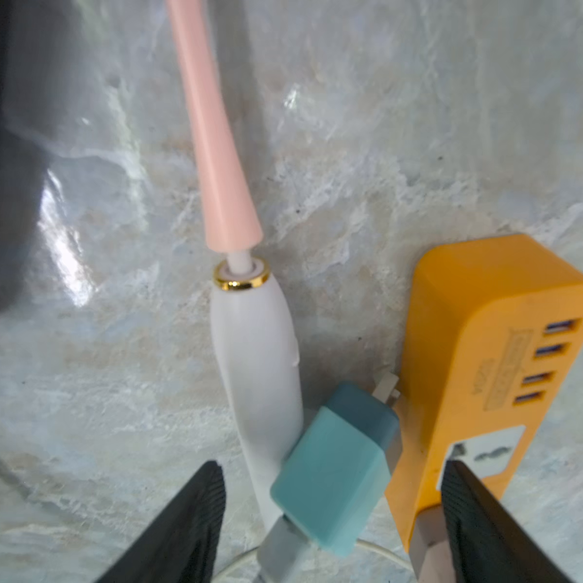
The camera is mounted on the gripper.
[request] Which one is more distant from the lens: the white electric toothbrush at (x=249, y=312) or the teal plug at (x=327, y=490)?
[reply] teal plug
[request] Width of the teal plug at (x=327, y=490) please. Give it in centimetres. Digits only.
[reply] 3.4
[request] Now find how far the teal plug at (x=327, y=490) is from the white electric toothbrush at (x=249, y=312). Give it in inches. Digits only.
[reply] 2.4
